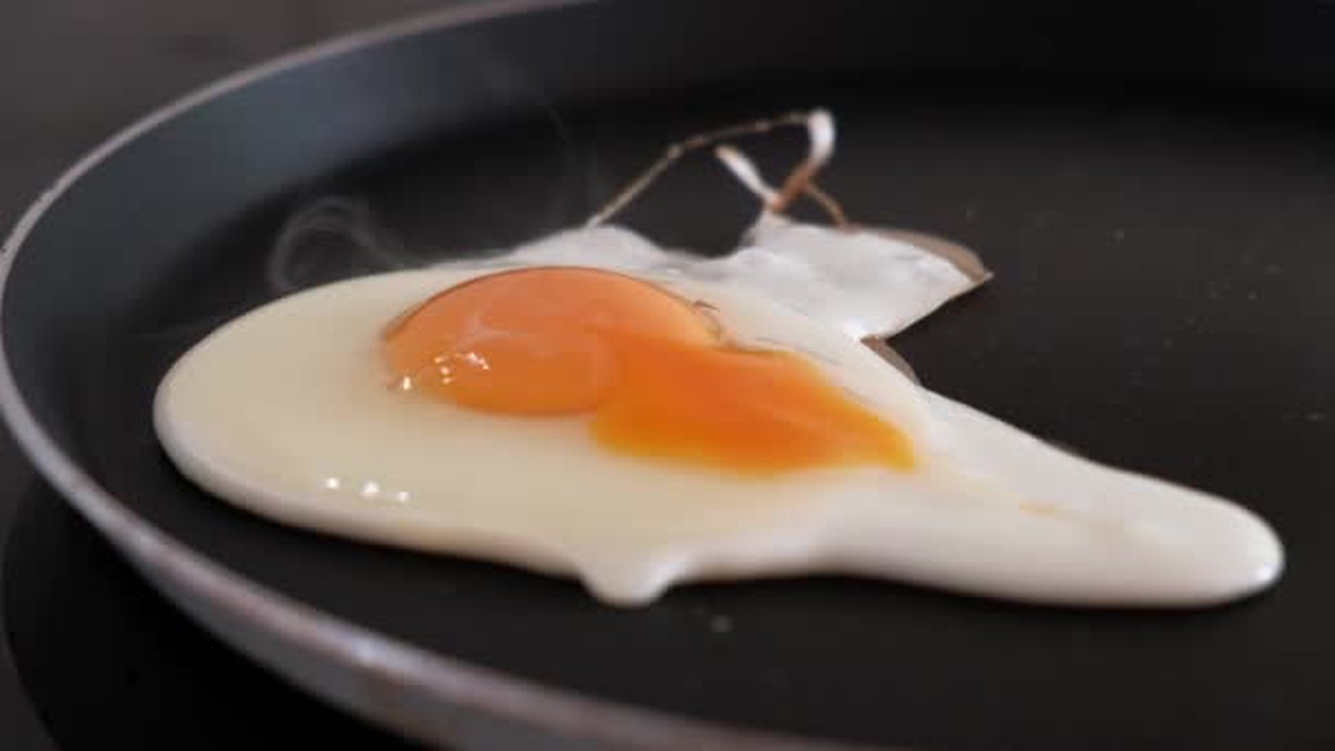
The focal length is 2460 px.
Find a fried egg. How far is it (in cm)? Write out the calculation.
Position in the image: (664, 451)
Endpoints: (172, 372), (1279, 547)
Size in pixels = √((1279 − 172)² + (547 − 372)²) = 1121 px
Physical size ≈ 13.7 cm
Depth = focal length × physical size / size in pixels = 2460 × 13.7 / 1121 = 30.1 cm
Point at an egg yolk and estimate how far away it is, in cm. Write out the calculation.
Position in the image: (633, 374)
Endpoints: (400, 317), (910, 449)
Size in pixels = √((910 − 400)² + (449 − 317)²) = 527 px
Physical size ≈ 6.6 cm
Depth = focal length × physical size / size in pixels = 2460 × 6.6 / 527 = 30.8 cm
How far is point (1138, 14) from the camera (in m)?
0.426
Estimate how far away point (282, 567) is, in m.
0.294
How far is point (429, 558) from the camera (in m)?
0.294
